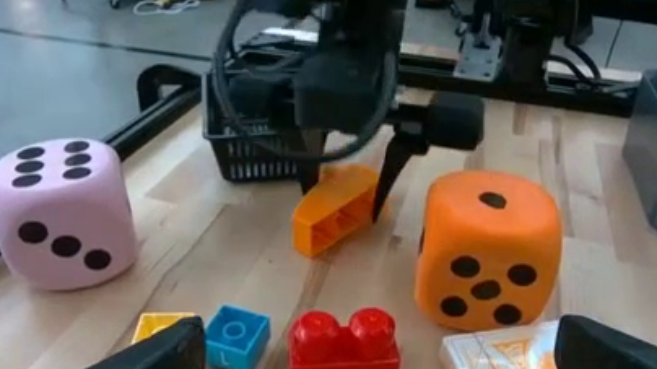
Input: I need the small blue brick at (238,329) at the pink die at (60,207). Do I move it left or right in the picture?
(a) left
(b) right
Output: a
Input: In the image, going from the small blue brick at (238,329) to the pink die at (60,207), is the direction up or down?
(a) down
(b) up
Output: b
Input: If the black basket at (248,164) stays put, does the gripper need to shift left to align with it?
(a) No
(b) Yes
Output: b
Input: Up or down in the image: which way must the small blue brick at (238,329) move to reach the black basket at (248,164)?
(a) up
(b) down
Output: a
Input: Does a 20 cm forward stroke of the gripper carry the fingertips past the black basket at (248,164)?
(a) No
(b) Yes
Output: a
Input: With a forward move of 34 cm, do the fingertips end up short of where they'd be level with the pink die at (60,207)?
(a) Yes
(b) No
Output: b
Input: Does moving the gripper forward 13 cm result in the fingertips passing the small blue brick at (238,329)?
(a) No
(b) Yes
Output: a
